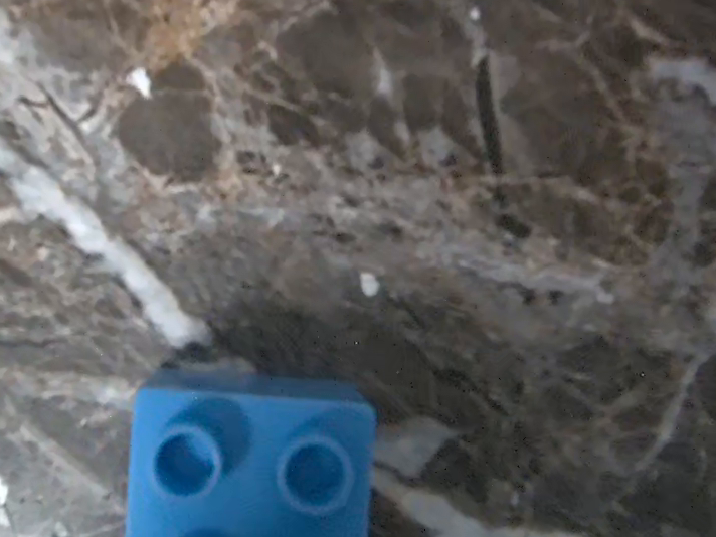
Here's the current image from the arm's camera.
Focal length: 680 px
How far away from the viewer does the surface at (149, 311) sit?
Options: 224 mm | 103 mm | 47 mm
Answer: 103 mm
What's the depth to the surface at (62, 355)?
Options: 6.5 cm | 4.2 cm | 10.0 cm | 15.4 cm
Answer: 10.0 cm
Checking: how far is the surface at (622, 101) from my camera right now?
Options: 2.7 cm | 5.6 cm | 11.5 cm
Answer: 11.5 cm
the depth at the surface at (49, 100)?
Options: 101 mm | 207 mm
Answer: 101 mm
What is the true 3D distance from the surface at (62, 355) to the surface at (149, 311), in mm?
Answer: 15 mm
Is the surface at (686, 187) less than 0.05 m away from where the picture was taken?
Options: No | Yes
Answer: No
